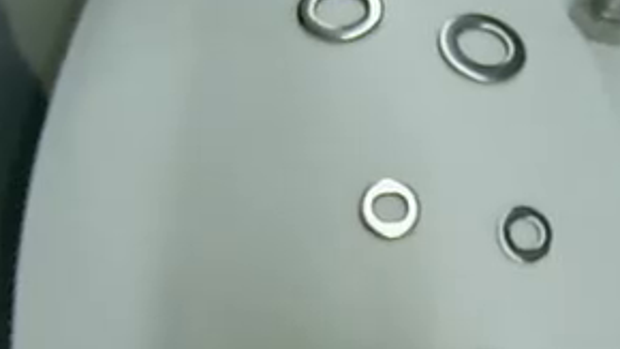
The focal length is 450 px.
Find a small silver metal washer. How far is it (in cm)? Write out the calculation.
Location: (385, 228)
Edge pixels: (363, 195), (415, 221)
Size in the image = √((415 − 363)² + (221 − 195)²) = 58 px
Physical size ≈ 1.8 cm
Depth = focal length × physical size / size in the image = 450 × 1.8 / 58 = 14.0 cm
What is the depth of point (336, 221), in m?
0.14
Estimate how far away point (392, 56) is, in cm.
16.6
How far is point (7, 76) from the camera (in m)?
0.15
